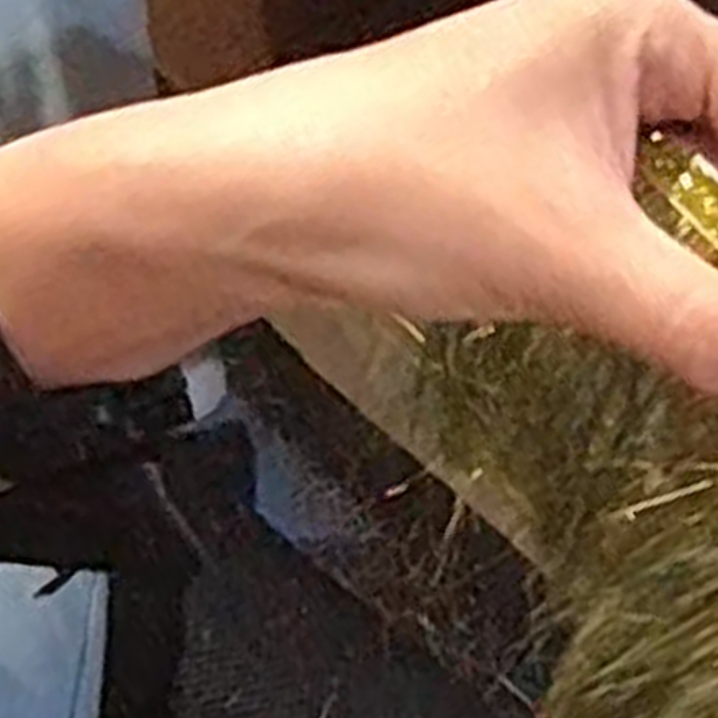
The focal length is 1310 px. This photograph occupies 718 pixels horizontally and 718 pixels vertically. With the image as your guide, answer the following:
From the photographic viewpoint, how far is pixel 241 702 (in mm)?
566

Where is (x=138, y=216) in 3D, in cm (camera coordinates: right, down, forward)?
(-4.0, -2.6, 24.5)

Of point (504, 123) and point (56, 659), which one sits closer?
point (504, 123)

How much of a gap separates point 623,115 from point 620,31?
15 millimetres

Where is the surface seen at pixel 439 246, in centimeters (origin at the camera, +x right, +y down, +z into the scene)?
(1.4, -2.0, 22.8)

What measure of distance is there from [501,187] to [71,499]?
1.121ft

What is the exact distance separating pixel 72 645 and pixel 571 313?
351 mm

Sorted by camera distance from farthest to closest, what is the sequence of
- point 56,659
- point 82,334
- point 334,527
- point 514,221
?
point 334,527, point 56,659, point 82,334, point 514,221

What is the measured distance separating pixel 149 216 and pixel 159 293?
0.021 metres

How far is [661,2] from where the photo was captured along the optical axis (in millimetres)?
234

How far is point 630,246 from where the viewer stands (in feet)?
0.732

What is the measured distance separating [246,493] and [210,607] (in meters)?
0.049

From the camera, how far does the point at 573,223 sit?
0.224 meters

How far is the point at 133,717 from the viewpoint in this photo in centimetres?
55.6

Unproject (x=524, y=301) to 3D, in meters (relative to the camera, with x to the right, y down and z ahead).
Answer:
(0.029, -0.010, 0.228)

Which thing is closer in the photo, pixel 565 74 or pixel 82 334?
pixel 565 74

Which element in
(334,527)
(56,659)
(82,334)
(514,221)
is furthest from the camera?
(334,527)

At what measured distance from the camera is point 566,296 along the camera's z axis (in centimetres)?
22.6

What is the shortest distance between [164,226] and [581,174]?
7.7 cm

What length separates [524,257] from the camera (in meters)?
0.224

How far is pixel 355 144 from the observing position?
23.2cm

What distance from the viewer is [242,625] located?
57.2 centimetres
